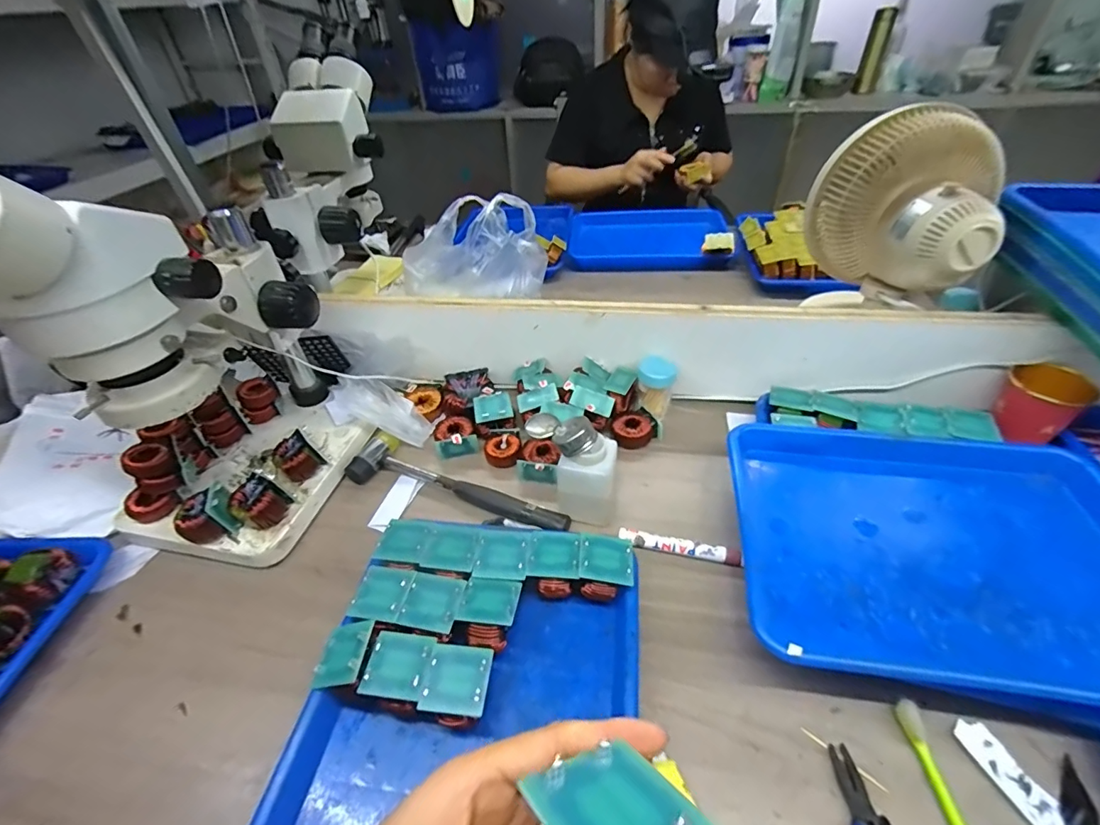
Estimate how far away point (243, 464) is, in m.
0.488
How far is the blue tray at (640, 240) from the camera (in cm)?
106.2
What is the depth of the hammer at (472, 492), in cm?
53.2
